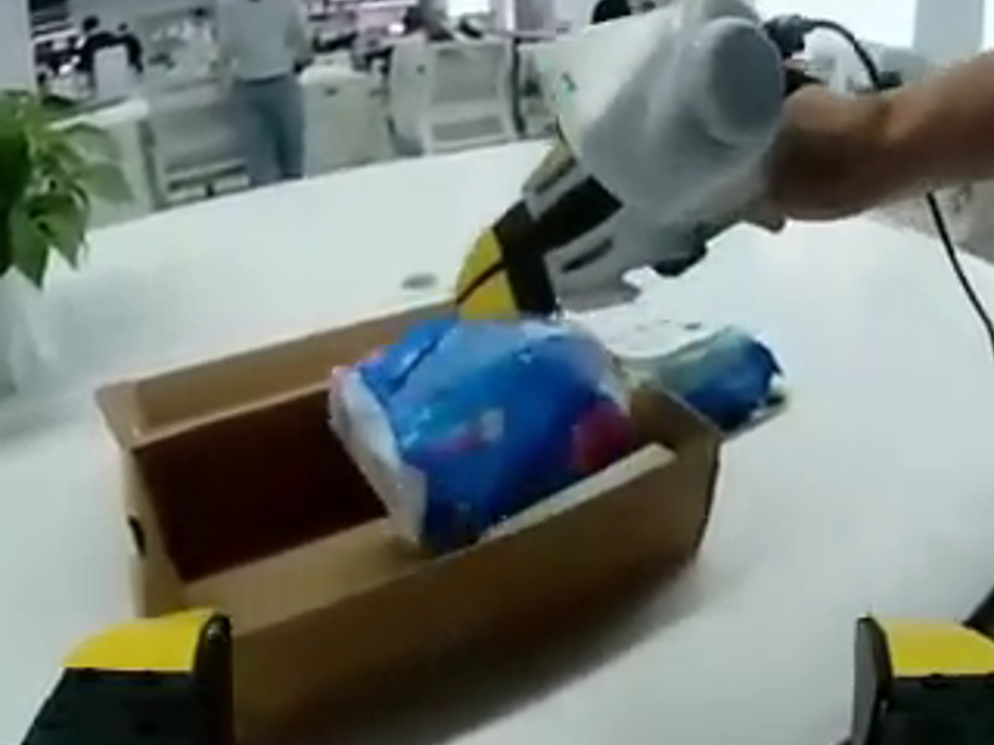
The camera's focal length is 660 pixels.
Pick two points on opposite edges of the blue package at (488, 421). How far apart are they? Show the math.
Actual size ≈ 10.0 cm
Edges: (432, 322), (533, 500)
Size in pixels = √((533 − 432)² + (500 − 322)²) = 205 px
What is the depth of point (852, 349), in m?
0.575
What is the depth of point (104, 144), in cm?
59.0
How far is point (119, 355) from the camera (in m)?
0.592
